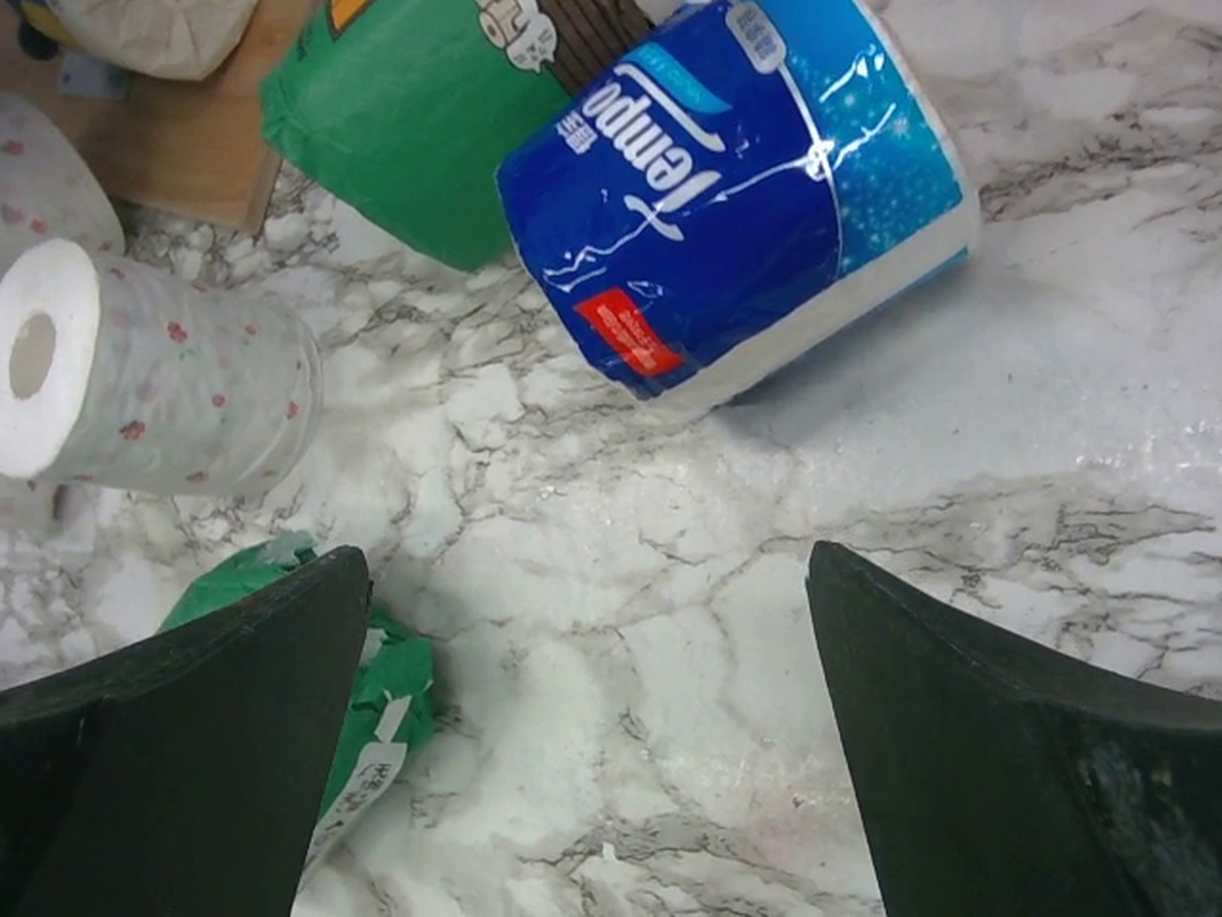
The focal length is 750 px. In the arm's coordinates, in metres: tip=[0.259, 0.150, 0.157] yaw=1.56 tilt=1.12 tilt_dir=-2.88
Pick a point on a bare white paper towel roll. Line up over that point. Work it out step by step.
Bare white paper towel roll: at (155, 383)
Where the gripper would land: (792, 575)
Offset right in the image ≈ -0.251 m
Offset up in the image ≈ 0.087 m
Image right, in the arm's axes = (cos(yaw), sin(yaw)) = (cos(1.56), sin(1.56)) = (0.011, 1.000)
Image up, in the arm's axes = (-sin(yaw), cos(yaw)) = (-1.000, 0.011)
Move = offset right × image right + offset up × image up = -0.251 × (0.011, 1.000) + 0.087 × (-1.000, 0.011) = (-0.090, -0.250) m
Target = tip + move = (0.259, 0.150) + (-0.090, -0.250) = (0.169, -0.100) m
Distance to move = √((-0.090)² + (-0.250)²) = 0.266 m
Lined up before moving (within 0.02 m)? 0.266 ≥ 0.02, so no
